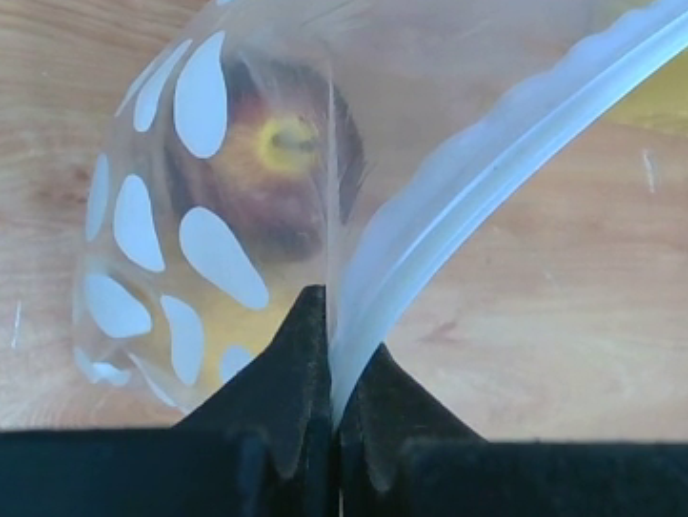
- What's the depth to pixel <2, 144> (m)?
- Looks like 0.331 meters.
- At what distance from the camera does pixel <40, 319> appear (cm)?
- About 33.7 centimeters.
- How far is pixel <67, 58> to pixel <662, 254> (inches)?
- Straight line: 13.3 inches.
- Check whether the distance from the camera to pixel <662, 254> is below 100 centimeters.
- Yes
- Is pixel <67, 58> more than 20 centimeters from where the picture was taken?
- Yes
